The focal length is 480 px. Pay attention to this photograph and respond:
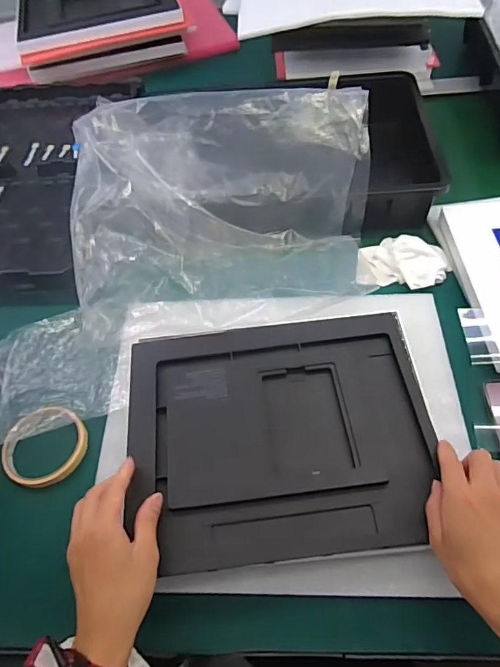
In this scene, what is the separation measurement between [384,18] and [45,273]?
22.43 inches

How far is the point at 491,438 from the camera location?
47.7 centimetres

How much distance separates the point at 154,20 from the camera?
89.2 cm

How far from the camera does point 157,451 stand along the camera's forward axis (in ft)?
1.51

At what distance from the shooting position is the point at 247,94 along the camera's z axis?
0.58 metres

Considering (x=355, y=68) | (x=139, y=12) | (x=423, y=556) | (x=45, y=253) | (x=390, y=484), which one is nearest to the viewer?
(x=423, y=556)

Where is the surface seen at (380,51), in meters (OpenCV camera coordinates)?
(0.211, -0.454, 0.782)

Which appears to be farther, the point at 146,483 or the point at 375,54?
the point at 375,54

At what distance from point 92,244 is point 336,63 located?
0.50 metres

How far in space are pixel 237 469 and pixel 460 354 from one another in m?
0.27

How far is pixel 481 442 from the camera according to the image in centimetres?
47.3

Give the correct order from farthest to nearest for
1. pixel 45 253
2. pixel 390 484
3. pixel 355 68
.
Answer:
pixel 355 68 > pixel 45 253 > pixel 390 484

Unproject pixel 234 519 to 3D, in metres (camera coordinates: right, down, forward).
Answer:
(-0.014, 0.169, 0.427)

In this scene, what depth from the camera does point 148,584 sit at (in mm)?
367

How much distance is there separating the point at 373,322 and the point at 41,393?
387mm

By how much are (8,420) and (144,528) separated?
8.85 inches

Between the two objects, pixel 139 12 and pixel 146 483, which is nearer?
pixel 146 483

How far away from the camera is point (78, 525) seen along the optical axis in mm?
388

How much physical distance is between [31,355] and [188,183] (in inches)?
12.51

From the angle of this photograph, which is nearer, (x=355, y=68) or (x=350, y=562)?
(x=350, y=562)

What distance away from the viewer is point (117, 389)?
0.54 m

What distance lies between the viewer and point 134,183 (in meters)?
0.61

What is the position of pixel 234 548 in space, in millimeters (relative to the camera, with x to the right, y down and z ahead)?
(-14, 186, 406)
